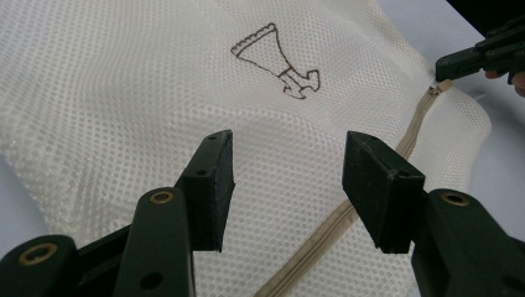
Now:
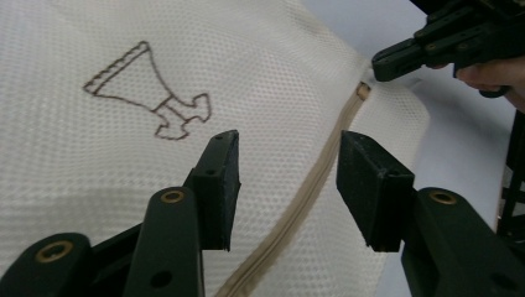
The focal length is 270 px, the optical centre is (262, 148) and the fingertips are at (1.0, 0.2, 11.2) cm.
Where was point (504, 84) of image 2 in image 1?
out of view
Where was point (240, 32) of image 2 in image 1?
[340, 28]
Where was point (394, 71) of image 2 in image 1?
[455, 72]
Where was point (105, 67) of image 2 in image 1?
[243, 38]
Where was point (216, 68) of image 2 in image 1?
[326, 51]
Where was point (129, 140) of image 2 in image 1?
[263, 93]
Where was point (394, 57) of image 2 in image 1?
[456, 60]
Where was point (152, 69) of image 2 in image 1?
[277, 45]
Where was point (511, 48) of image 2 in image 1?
out of view
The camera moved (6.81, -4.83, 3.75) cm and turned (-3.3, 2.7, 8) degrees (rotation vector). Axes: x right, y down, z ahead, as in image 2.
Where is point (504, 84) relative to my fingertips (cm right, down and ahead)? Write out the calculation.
In image 1: out of view, so can't triangulate
Estimated depth: about 23.7 cm
Right of the camera: about 21.5 cm
Down from the camera: about -5.7 cm
Offset = (right, down, depth) - fingertips = (21.5, -5.7, 23.7) - (1.0, 0.2, 11.2) = (20.5, -5.9, 12.5) cm
Would closing now pinch that exact spot? no
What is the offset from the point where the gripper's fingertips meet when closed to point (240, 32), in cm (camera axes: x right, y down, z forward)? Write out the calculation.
In image 1: (340, 28)
Lens distortion: small
With the camera's turn undone = (340, 28) rotated by (3.3, -2.7, -8) degrees = (310, 1)
Parallax in x = 310 - 240 = 70 px
Pixels from centre = 310 - 262 = 48 px
Depth = (focal length * move right - pixels from centre * move ahead) / parallax = (270 * 6.81 - 48 * 3.75) / 70 = (1838.7 - 180) / 70 = 1658.7 / 70 = 23.7 cm
Right of the camera = (x - centre x) * depth / focal length = (240 - 262) * 23.7 / 270 = -1.9 cm
Down from the camera = (y - centre y) * depth / focal length = (32 - 148) * 23.7 / 270 = -10.2 cm
Offset = (right, down, depth) - fingertips = (-1.9, -10.2, 23.7) - (1.0, 0.2, 11.2) = (-2.9, -10.4, 12.5) cm
Would closing now pinch that exact spot? no
